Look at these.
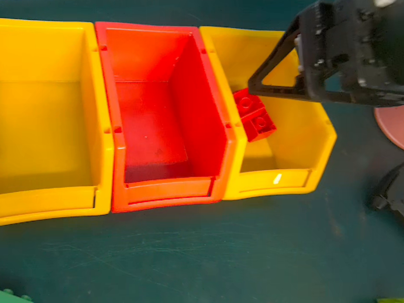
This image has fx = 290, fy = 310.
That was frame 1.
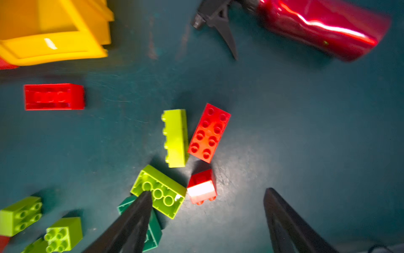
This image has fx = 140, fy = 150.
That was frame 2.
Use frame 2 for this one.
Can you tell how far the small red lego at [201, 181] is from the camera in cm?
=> 17.4 cm
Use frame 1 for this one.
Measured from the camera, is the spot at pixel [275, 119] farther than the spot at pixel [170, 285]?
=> yes
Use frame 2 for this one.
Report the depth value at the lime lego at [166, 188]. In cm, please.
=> 18.9 cm
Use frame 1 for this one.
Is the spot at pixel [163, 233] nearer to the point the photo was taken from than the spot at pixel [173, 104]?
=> yes
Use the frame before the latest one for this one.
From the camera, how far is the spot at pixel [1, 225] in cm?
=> 23.5 cm
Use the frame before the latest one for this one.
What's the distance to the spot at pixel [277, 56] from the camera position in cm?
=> 29.1 cm
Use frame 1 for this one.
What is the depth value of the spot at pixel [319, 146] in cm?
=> 36.3 cm
